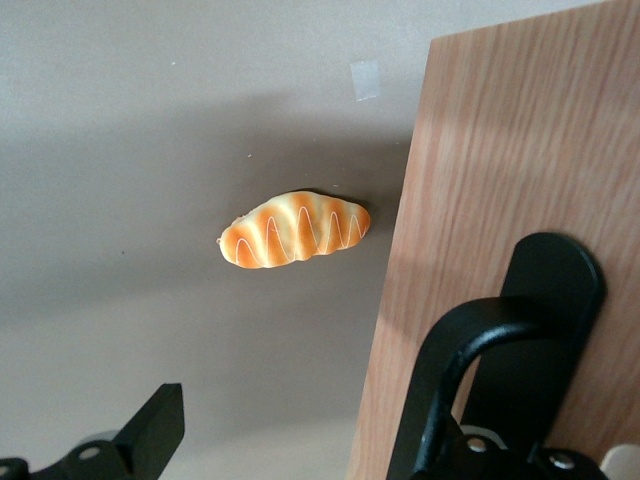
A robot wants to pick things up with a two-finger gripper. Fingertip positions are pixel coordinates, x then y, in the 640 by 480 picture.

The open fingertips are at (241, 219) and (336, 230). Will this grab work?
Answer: No

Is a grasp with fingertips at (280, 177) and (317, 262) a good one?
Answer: Yes

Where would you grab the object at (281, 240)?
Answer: [[277, 268], [304, 178]]

